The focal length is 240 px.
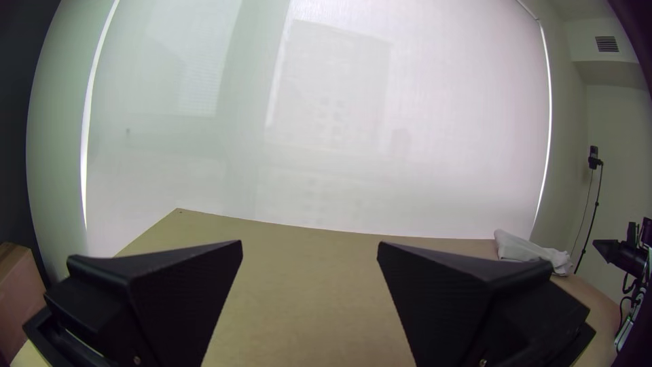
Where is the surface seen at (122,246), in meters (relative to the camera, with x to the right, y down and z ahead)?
(-0.599, 0.191, 0.548)

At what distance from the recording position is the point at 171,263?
0.180 ft

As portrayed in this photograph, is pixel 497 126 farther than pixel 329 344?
Yes

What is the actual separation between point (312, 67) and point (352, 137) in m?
0.20

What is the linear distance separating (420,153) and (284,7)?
1.799 feet

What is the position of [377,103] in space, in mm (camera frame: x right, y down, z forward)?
(171, -215, 568)

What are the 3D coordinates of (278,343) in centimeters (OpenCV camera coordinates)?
(-3.5, 17.2, 21.3)

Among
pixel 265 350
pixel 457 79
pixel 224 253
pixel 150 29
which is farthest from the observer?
pixel 457 79

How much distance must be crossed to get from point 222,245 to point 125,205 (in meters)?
0.68

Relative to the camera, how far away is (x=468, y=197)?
0.66 meters

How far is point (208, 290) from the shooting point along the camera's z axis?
0.237 feet

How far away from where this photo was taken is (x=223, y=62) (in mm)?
495

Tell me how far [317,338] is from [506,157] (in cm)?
90.1

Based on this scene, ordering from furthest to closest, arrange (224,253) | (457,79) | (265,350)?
(457,79), (265,350), (224,253)

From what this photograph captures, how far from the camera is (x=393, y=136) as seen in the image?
23.19 inches

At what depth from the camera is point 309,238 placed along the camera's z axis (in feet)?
1.69

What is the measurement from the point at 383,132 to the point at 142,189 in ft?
2.21

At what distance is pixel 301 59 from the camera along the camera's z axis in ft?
1.71

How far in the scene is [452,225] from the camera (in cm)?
66.6

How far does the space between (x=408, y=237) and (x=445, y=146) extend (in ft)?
0.96

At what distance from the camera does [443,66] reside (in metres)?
0.57
